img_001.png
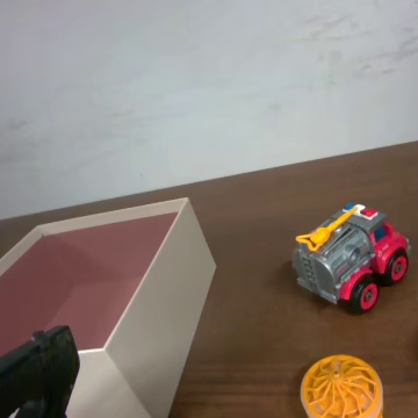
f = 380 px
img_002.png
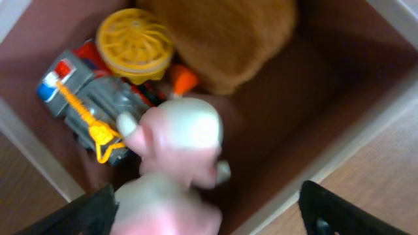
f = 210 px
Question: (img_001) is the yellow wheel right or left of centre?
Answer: right

